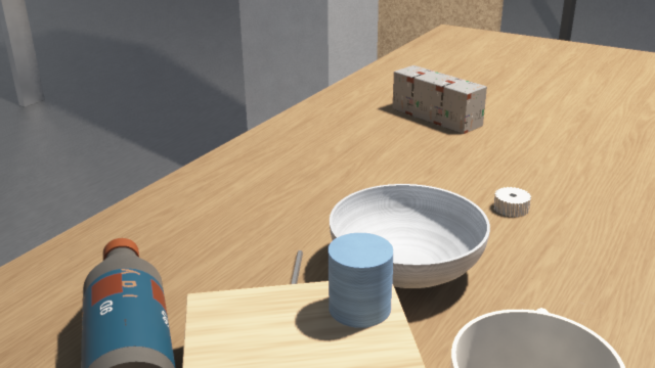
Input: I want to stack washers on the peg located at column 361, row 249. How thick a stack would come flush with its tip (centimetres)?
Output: 5.0
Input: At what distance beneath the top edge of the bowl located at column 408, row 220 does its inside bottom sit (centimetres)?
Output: 4.8
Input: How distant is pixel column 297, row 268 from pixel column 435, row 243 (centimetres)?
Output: 13.3
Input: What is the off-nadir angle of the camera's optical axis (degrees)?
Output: 63
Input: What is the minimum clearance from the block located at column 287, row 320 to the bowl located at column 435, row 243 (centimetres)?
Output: 1.4
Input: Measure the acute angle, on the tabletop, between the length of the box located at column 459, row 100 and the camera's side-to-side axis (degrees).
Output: 48
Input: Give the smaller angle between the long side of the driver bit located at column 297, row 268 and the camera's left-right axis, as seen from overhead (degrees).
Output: 86
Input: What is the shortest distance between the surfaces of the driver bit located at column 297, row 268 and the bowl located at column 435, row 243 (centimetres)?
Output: 4.0
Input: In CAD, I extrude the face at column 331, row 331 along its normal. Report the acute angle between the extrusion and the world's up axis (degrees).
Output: 0
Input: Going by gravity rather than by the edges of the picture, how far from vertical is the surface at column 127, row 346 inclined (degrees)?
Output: 85
